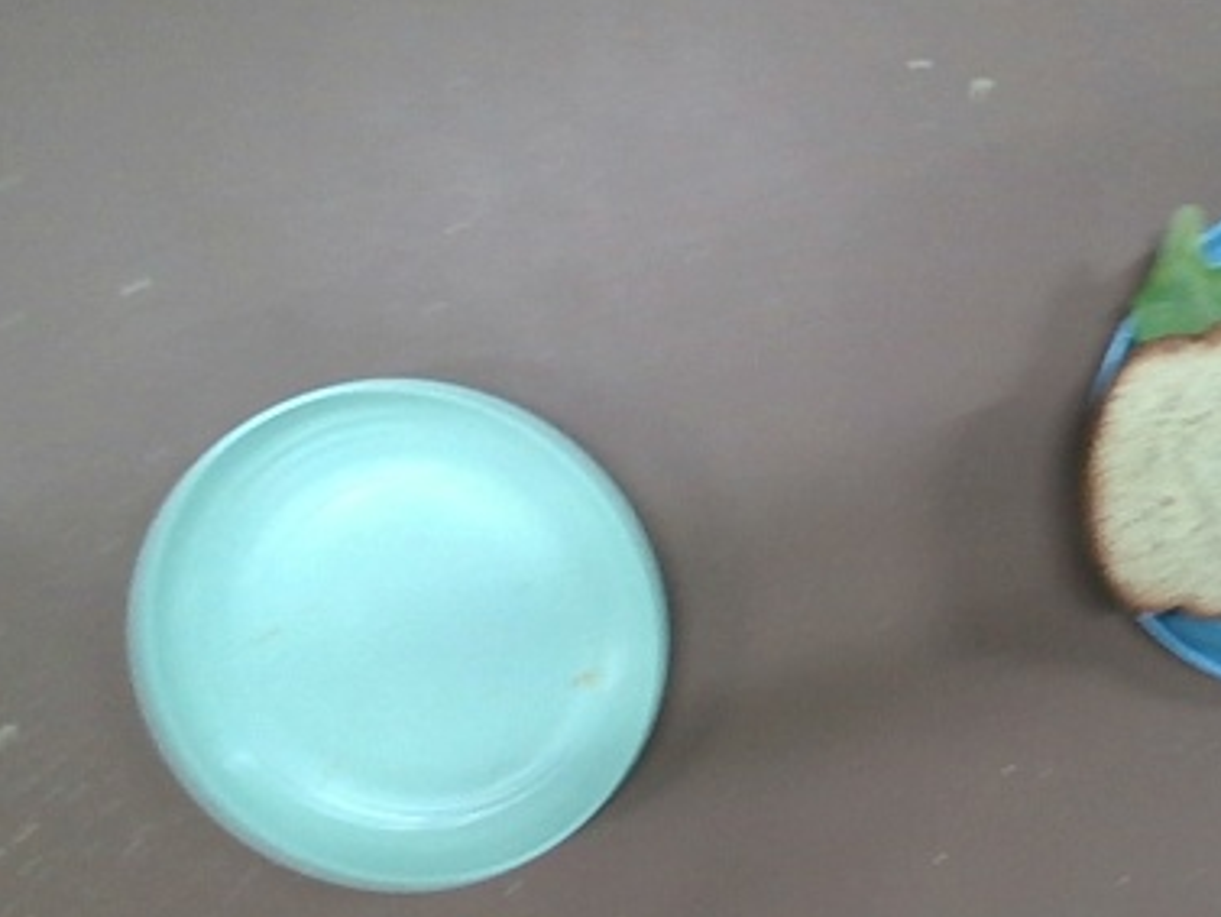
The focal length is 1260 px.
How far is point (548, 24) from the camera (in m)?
0.45
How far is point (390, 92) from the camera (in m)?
0.46
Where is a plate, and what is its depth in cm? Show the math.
Location: (396, 623)
Edge pixels: (214, 451), (585, 822)
Size in the image = √((585 - 214)² + (822 - 451)²) = 525 px
Real size ≈ 19.9 cm
Depth = focal length × real size / size in the image = 1260 × 19.9 / 525 = 47.8 cm
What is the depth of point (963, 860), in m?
0.54
